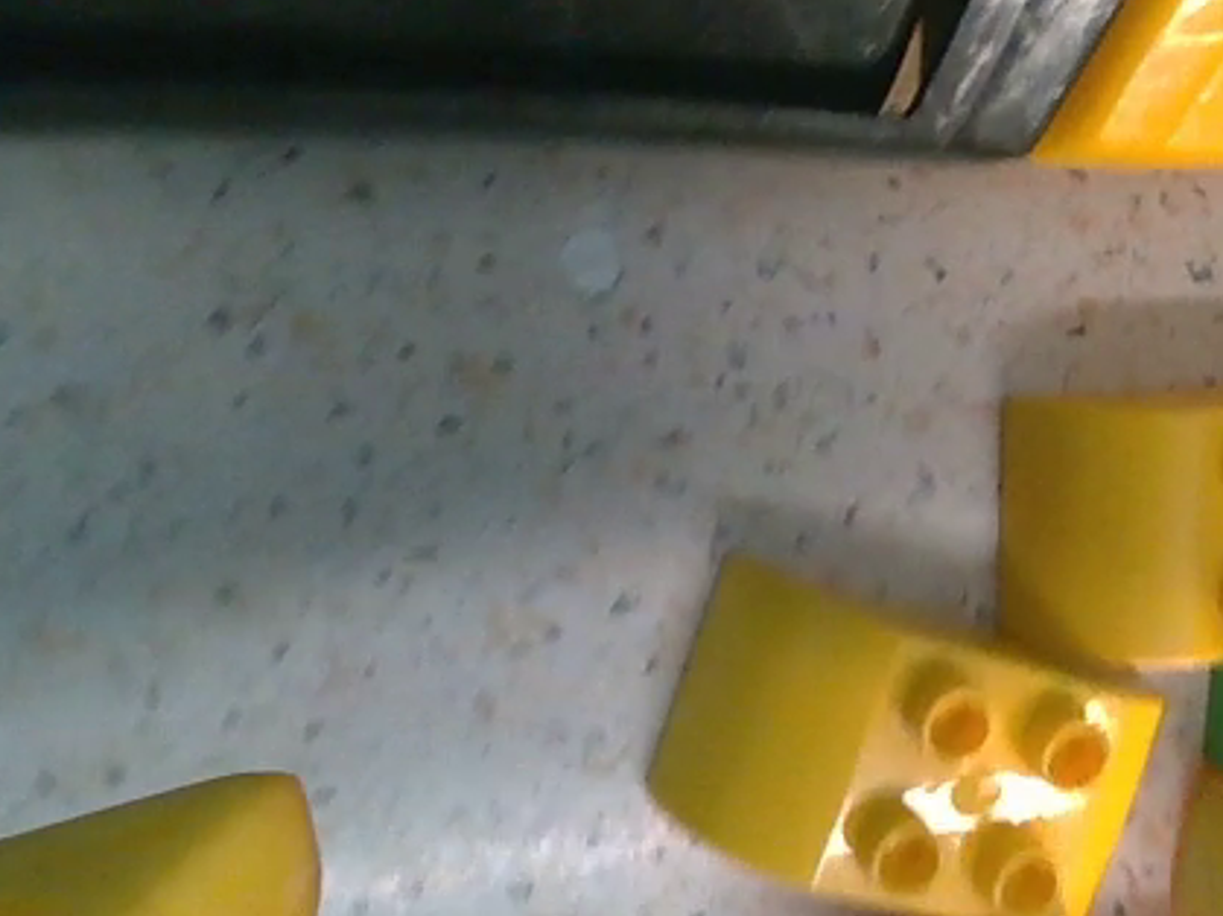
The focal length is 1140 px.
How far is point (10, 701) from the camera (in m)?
0.12
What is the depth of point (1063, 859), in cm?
13.5
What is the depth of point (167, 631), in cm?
12.3
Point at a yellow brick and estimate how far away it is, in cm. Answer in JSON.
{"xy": [903, 748], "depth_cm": 12.6}
